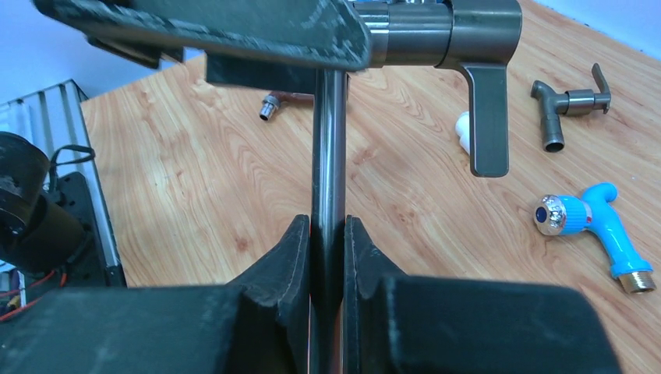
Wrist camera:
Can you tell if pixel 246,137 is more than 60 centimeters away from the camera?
no
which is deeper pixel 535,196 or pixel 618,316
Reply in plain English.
Pixel 535,196 is further.
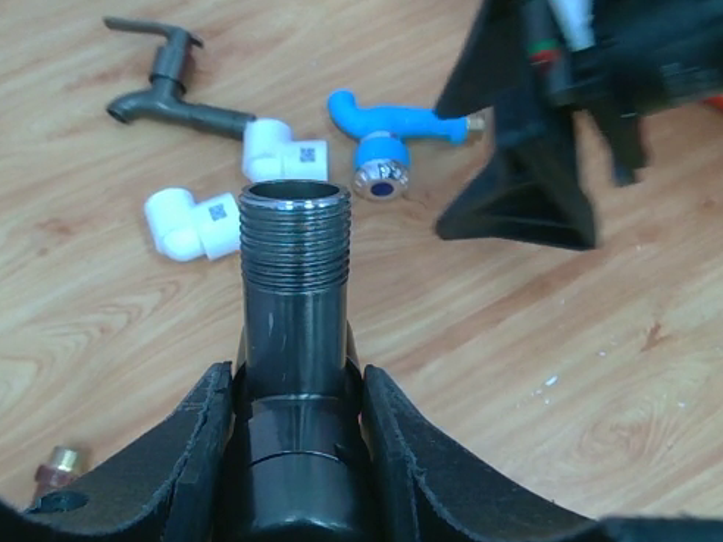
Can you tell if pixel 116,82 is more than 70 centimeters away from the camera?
no
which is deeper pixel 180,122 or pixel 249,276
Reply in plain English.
Pixel 180,122 is further.
